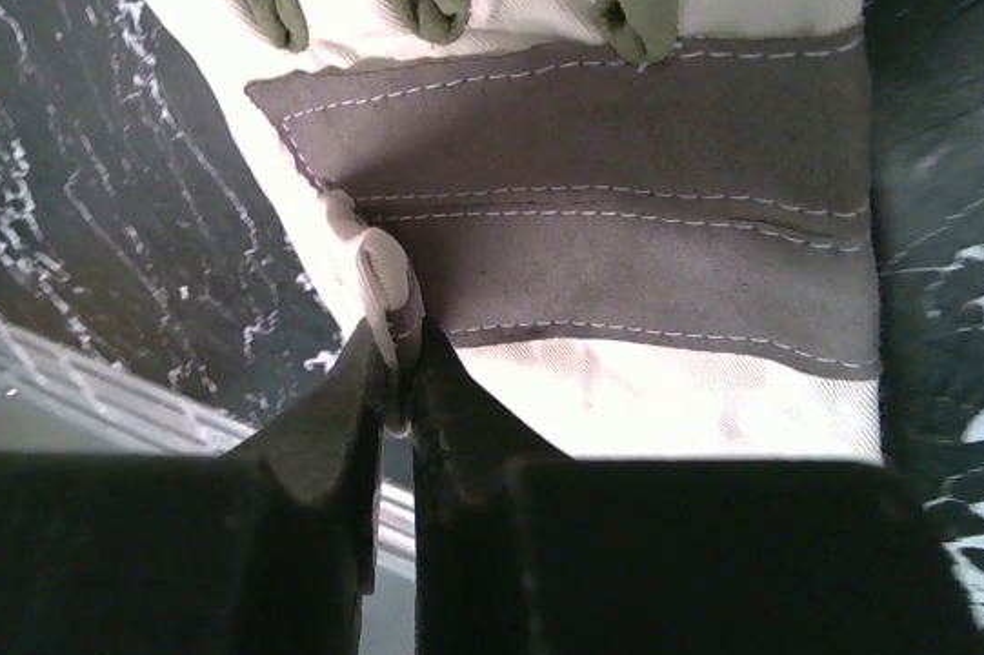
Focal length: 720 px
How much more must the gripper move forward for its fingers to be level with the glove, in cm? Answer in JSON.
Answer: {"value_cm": 2.2}
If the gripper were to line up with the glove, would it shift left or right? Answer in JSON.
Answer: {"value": "right"}
